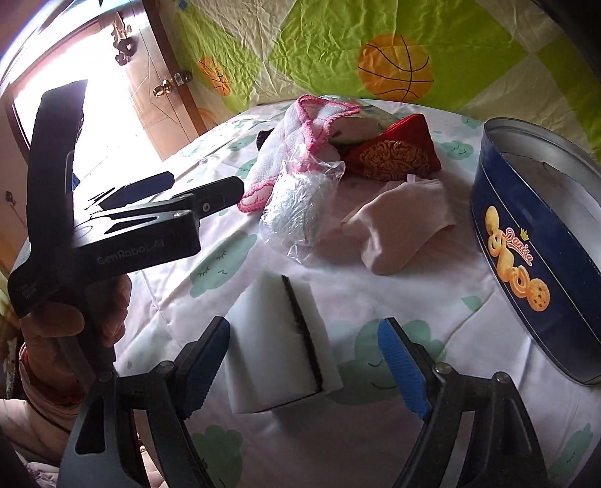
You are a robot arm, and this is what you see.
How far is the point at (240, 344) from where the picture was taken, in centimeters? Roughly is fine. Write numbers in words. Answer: Ten centimetres
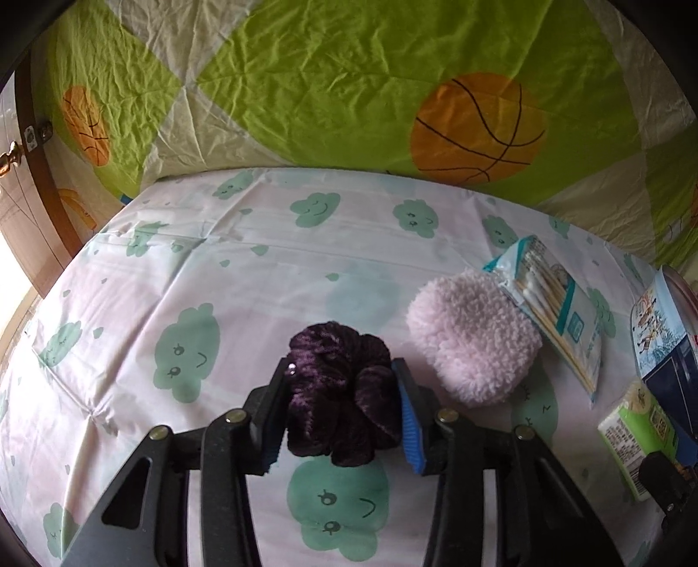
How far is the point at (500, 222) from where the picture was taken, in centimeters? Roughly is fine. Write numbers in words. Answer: Twenty-five centimetres
